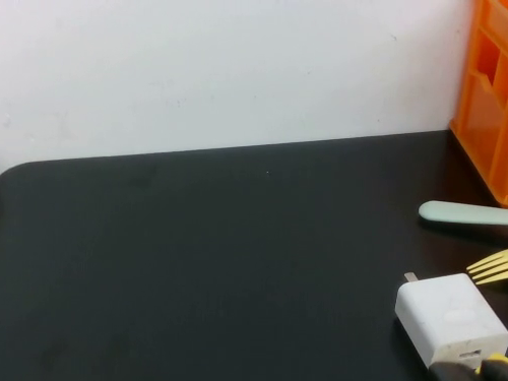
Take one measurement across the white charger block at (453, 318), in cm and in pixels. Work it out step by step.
Real size ≈ 4.8 cm
Edges: (412, 342), (486, 301)
Apparent size = sqrt((486 - 412)^2 + (342 - 301)^2) = 85 px
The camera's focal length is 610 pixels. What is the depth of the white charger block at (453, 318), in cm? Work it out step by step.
Distance from the camera = focal length * real size / apparent size = 610 * 4.8 / 85 = 34.4 cm
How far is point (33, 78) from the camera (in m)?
0.516
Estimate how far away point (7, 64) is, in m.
0.507
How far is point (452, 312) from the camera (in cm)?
34.9
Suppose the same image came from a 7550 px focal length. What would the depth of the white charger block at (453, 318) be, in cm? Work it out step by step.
Distance from the camera = focal length * real size / apparent size = 7550 * 4.8 / 85 = 426.4 cm
